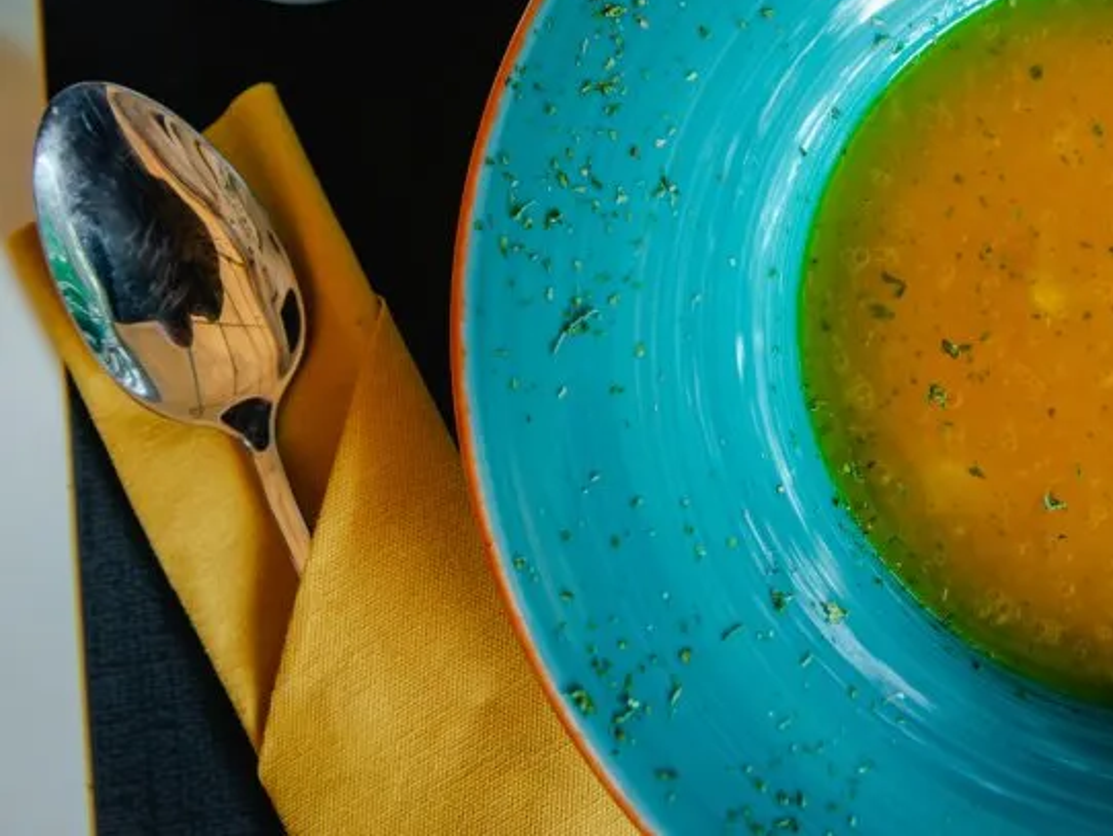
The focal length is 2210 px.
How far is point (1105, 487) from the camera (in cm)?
39.2
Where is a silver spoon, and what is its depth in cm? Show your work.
Position in the image: (169, 272)
Edges: (70, 87), (304, 559)
Span in pixels = sqrt((304 - 70)^2 + (559 - 87)^2) = 527 px
Actual span ≈ 9.5 cm
Distance from the camera = focal length * actual span / span in pixels = 2210 * 9.5 / 527 = 39.8 cm
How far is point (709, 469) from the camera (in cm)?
38.3
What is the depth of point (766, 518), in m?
0.388
